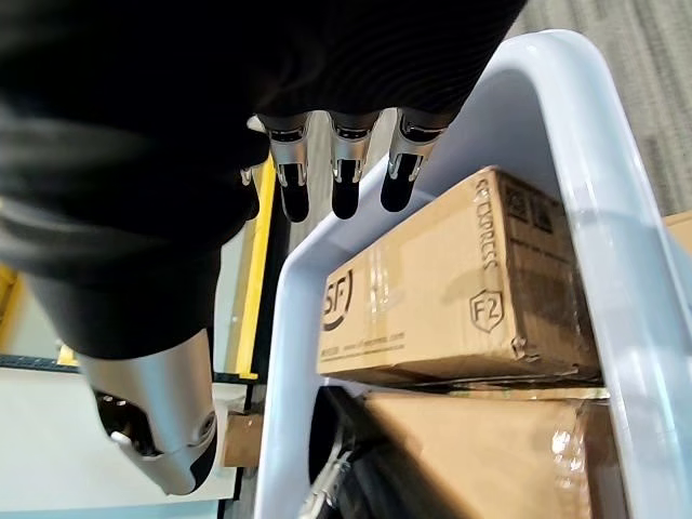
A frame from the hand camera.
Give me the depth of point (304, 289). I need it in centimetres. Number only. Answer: 47.1
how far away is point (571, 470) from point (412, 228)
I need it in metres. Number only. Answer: 0.191
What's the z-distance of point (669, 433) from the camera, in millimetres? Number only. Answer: 109
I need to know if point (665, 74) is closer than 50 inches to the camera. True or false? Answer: true
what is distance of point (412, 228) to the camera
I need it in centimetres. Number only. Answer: 29.1
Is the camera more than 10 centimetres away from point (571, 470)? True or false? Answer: true
